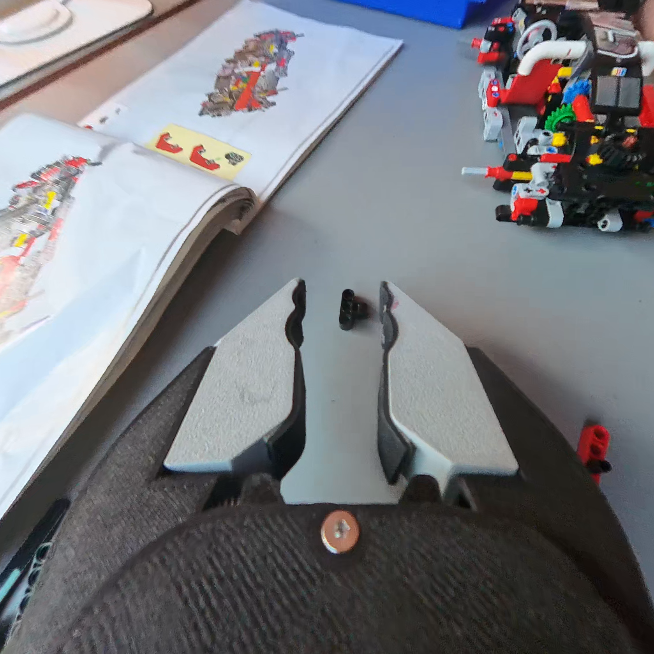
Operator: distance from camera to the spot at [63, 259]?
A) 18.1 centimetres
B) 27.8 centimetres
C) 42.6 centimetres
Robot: A
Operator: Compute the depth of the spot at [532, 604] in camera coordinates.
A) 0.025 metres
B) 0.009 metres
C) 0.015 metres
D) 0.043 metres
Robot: D
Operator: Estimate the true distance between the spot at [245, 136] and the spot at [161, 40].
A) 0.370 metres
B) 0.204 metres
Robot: B
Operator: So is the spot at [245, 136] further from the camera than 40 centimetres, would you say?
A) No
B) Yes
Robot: A
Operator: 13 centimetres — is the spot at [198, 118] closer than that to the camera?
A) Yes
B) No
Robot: B
